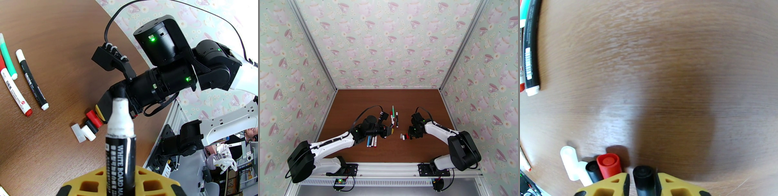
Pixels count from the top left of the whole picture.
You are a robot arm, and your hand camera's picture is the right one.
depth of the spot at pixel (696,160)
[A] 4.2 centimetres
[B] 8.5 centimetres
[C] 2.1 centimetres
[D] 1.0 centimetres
[B]

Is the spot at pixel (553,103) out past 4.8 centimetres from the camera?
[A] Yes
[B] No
[A]

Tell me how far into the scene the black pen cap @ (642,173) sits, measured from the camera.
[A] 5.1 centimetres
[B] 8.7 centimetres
[B]

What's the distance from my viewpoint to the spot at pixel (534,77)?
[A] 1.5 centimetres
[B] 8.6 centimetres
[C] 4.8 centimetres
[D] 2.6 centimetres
[B]

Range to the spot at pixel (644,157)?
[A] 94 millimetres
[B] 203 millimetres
[A]

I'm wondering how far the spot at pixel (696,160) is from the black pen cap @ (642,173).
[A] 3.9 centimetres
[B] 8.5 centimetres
[A]

